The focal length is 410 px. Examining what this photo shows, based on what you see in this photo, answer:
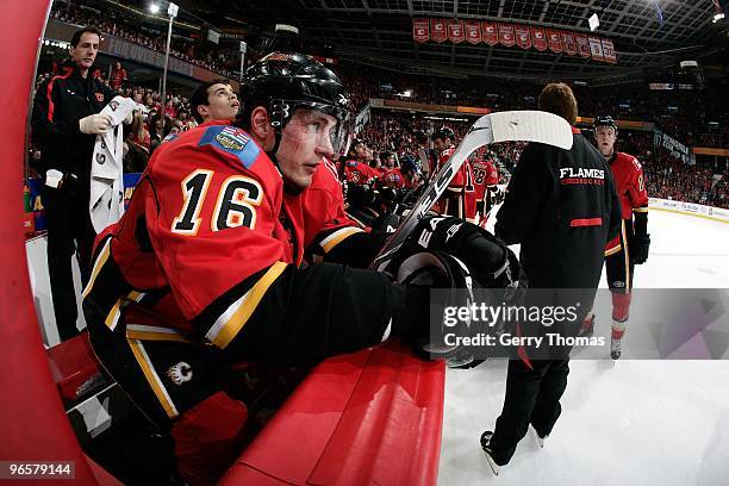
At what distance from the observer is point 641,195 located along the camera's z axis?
9.56ft

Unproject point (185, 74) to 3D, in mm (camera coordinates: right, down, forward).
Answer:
(-7853, -7383, 17766)

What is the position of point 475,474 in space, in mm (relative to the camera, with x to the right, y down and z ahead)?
(477, 993, 1738)

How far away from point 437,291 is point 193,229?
0.45 m

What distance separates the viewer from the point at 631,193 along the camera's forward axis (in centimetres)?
294

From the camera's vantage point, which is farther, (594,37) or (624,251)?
(594,37)

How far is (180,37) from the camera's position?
1958cm

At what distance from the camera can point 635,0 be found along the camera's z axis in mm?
18547

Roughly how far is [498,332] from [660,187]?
27111 mm

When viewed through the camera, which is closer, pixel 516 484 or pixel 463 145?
pixel 463 145

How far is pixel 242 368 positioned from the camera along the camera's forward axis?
1145 millimetres

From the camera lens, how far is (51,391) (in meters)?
0.41

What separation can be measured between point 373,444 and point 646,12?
85.7 feet

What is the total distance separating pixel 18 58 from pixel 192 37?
24.0 meters

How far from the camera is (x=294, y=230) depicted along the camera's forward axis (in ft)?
3.91

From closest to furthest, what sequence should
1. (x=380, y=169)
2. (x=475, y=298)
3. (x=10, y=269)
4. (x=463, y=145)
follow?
(x=10, y=269)
(x=475, y=298)
(x=463, y=145)
(x=380, y=169)

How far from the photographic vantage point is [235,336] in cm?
67

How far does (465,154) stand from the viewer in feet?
3.58

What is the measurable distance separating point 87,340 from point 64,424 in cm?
107

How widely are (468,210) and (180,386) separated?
4.74 m

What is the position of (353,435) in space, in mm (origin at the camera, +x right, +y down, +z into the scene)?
(-14, 246, 519)

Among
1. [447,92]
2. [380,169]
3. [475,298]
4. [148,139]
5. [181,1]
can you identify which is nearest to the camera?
[475,298]

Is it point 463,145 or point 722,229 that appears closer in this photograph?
point 463,145
